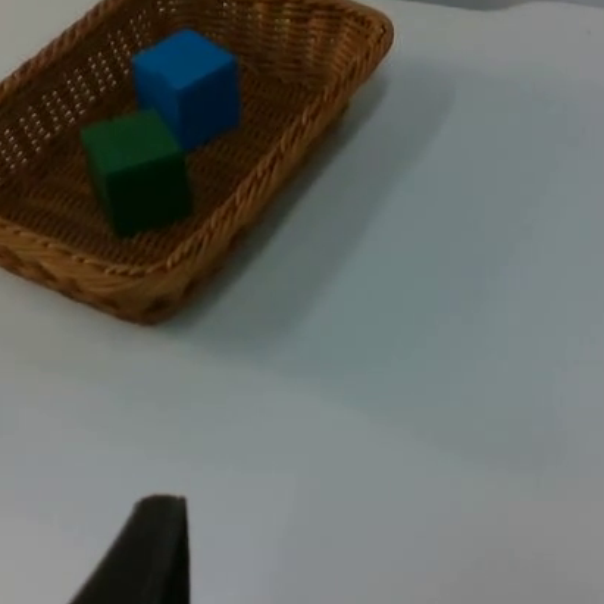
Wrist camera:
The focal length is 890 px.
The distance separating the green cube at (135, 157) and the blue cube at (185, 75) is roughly 8.4cm.
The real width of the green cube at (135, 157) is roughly 5.8cm.
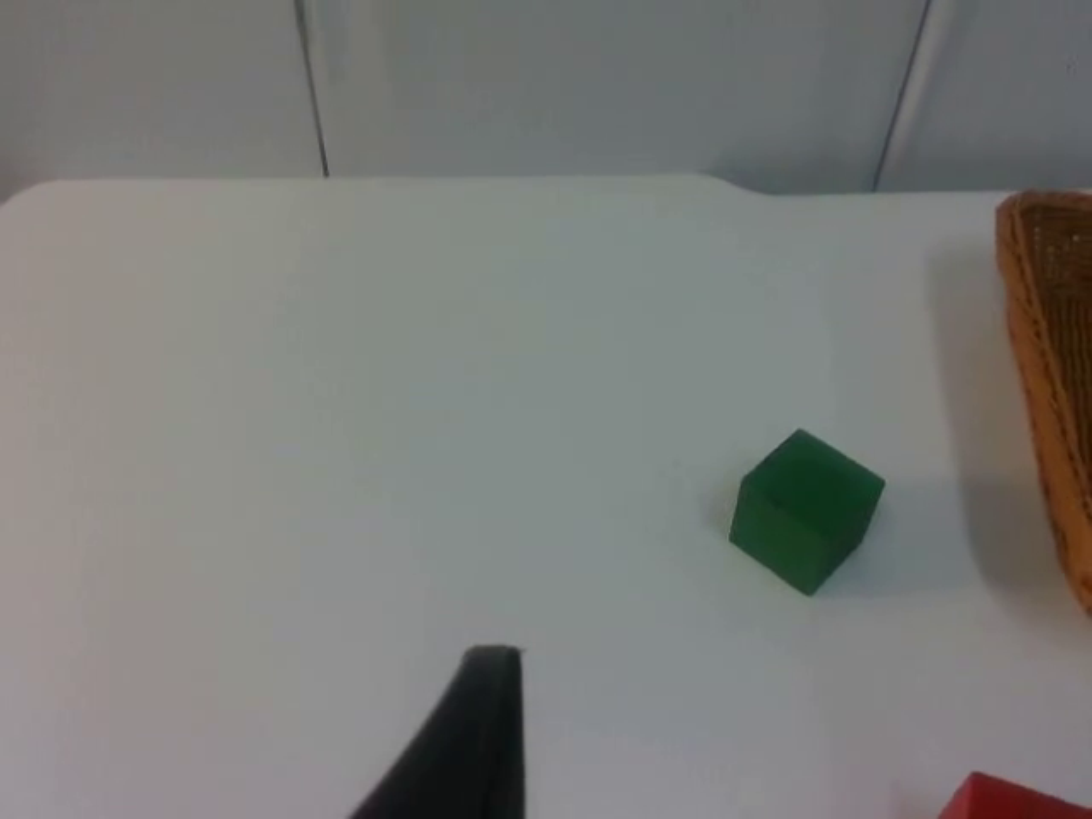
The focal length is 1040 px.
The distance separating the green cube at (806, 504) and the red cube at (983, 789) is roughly 14.3cm.
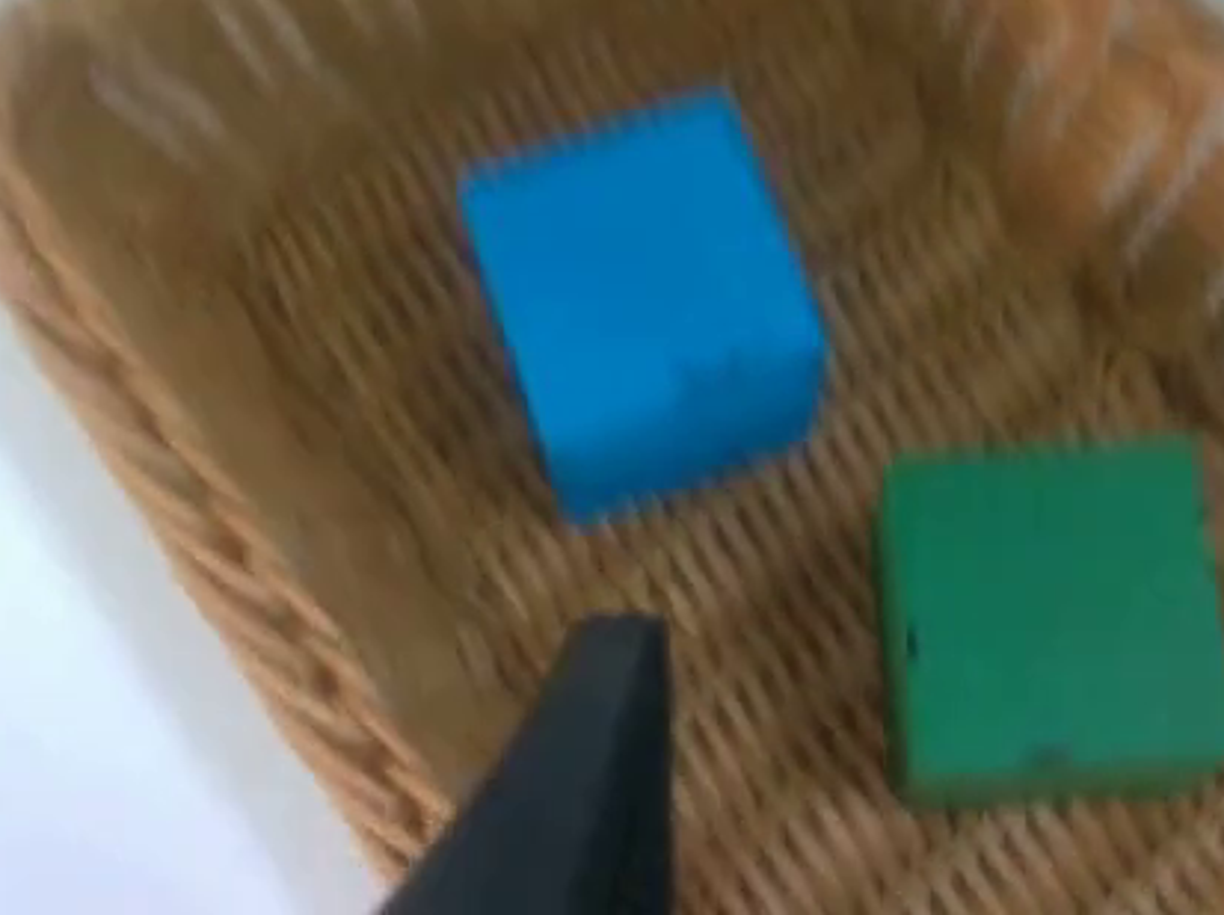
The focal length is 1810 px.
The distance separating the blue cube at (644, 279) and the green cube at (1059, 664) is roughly 9.1cm.
